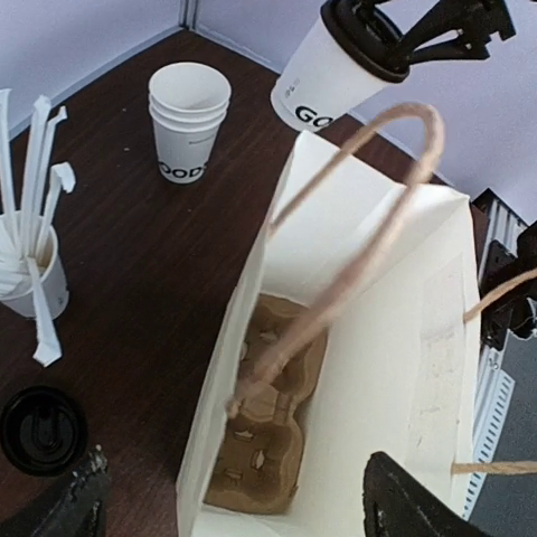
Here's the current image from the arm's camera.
Question: left or right to line up w/ the black lid seen at (x=43, y=425)?
Answer: left

Question: How far does the TCP still need to travel forward to reach the level of the black lid seen at (x=43, y=425)? In centimetres, please.
Answer: around 16.9 centimetres

